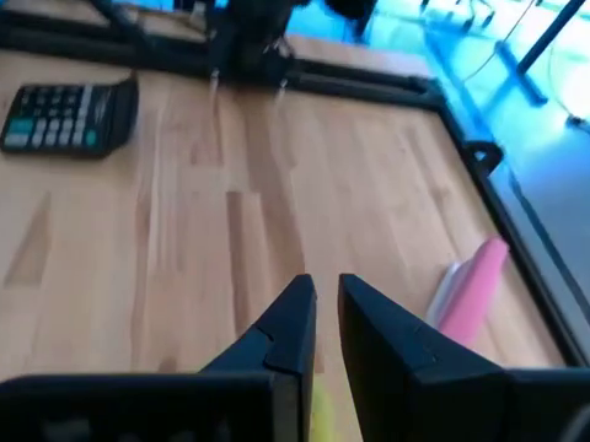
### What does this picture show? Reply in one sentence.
It shows a black gripper over a wooden tabletop that has a dark calculator and a pink and white object on it.

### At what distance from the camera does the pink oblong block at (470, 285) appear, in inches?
17.2 inches.

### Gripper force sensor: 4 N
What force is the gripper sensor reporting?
The gripper force sensor reads 4 N.

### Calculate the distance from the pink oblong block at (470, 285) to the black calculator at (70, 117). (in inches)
19.7 inches.

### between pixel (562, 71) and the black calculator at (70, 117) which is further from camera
Pixel (562, 71).

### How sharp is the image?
Somewhat blurry.

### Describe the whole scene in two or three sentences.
A black gripper reaches over a light wooden surface, with a bit of something yellow-green showing between its fingers. A dark calculator lies on the left and a pink and white object lies on the right. Black bars run along the edges of the wood, and the area beyond is lit in bright blue.

